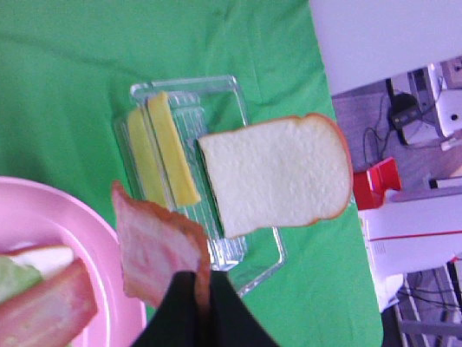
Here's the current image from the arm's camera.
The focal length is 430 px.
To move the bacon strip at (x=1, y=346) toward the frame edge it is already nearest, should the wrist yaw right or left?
right
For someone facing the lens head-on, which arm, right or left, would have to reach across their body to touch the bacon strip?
left
